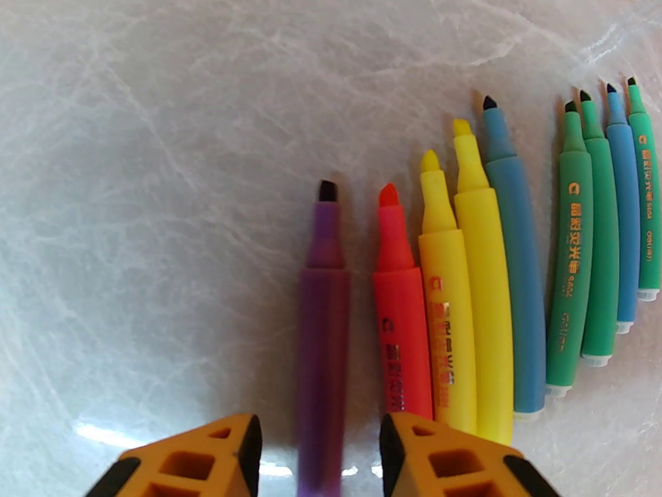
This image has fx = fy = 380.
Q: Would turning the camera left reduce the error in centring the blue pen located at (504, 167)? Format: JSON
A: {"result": "no"}
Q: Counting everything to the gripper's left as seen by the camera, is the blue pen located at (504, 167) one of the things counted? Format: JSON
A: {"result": "no"}
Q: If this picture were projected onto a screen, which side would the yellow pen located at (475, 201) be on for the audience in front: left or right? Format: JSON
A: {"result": "right"}
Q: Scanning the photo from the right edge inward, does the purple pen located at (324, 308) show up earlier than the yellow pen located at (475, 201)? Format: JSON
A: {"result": "no"}
